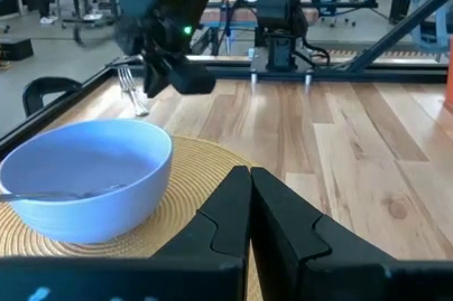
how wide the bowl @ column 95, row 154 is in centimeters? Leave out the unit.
14.0
